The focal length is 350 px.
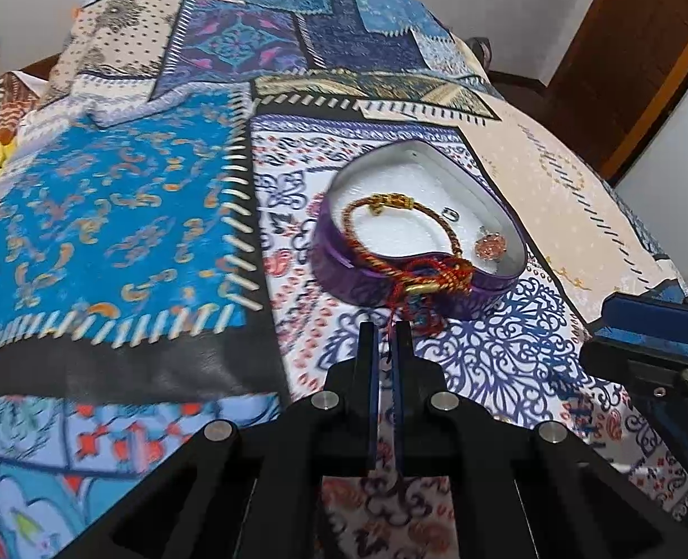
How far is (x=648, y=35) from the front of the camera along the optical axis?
84.4 centimetres

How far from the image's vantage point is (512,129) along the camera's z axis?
293 mm

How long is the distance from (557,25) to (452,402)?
7.393ft

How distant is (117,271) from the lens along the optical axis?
144 millimetres

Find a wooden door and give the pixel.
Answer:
(651, 13)

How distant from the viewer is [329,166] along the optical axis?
0.646 feet

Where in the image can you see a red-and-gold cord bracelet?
(414,271)

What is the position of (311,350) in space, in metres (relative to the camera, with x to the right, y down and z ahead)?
(-0.014, 0.030, 0.145)

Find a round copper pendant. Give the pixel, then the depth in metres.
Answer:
[491,244], 0.153 metres

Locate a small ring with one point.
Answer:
(450, 213)

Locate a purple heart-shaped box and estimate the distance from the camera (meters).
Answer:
[352, 277], 0.137 meters

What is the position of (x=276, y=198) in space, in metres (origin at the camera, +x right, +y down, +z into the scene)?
(-0.038, -0.043, 0.183)

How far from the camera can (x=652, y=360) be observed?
0.286ft

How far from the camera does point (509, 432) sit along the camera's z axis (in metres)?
0.070

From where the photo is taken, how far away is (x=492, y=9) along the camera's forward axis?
1.212 m

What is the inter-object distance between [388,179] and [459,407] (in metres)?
0.125

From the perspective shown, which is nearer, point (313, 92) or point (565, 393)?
point (565, 393)

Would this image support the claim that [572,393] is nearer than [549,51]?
Yes

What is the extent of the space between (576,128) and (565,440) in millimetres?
2110

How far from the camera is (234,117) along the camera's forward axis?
226 millimetres

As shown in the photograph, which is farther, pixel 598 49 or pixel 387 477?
pixel 598 49

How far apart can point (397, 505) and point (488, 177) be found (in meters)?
0.223
